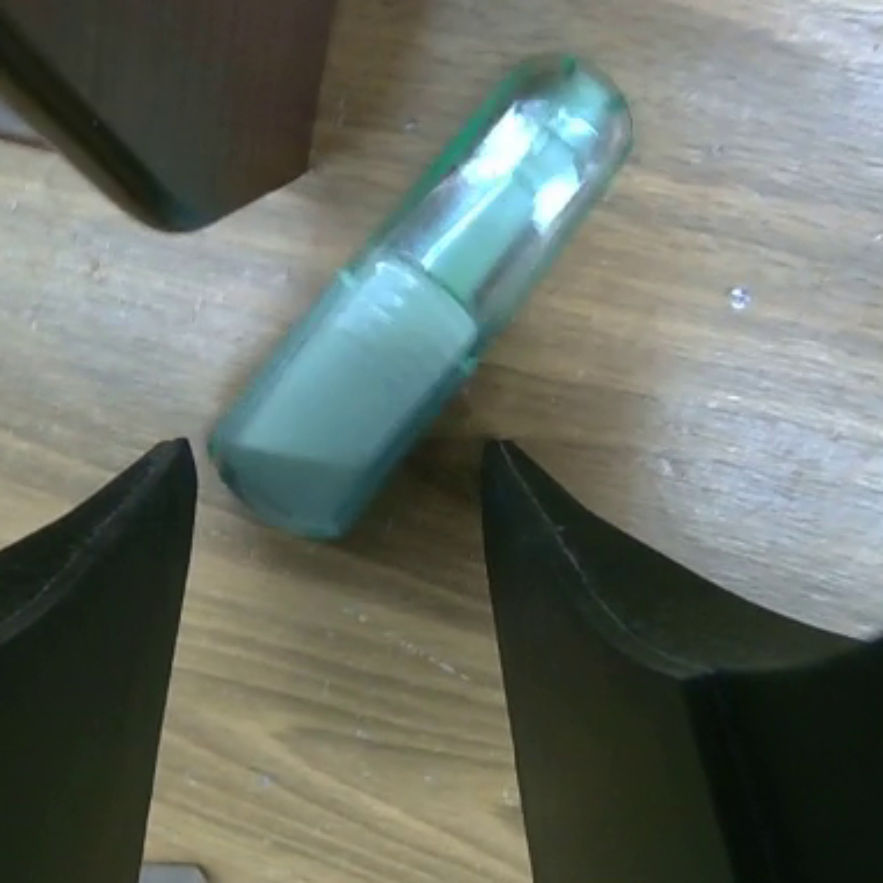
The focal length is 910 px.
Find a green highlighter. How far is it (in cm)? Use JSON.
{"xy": [395, 339], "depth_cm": 13.6}
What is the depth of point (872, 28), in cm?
12.5
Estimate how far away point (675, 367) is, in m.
0.143
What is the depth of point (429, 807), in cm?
17.5
